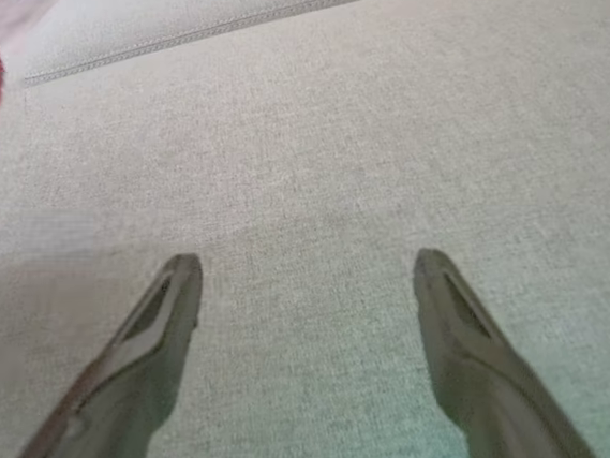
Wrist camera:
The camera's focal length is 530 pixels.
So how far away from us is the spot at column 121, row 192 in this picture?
0.240 m.
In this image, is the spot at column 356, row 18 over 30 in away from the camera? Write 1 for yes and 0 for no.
0
